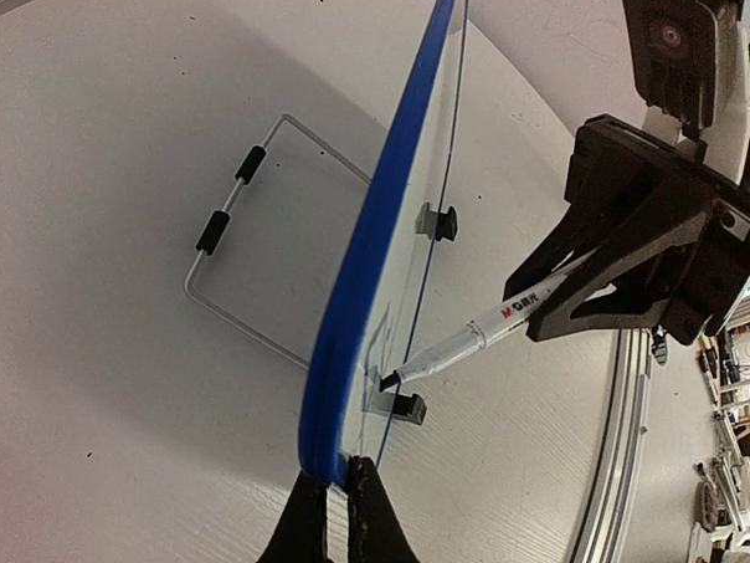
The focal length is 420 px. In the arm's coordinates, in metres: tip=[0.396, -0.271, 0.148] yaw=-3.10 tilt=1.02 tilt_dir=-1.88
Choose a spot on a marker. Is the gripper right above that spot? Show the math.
Marker: at (497, 323)
Spot straight below the gripper: (213, 459)
Error right in the image ≈ 0.053 m
Error up in the image ≈ 0.044 m
Image right, in the arm's axes = (cos(yaw), sin(yaw)) = (cos(-3.10), sin(-3.10)) = (-0.999, -0.042)
Image up, in the arm's axes = (-sin(yaw), cos(yaw)) = (0.042, -0.999)
Move = error right × image right + error up × image up = 0.053 × (-0.999, -0.042) + 0.044 × (0.042, -0.999) = (-0.051, -0.046) m
New position = tip + move = (0.396, -0.271) + (-0.051, -0.046) = (0.345, -0.317) m
Length of the move = √((-0.051)² + (-0.046)²) = 0.069 m
Lined up (within 0.02 m)? 0.069 ≥ 0.02, so no
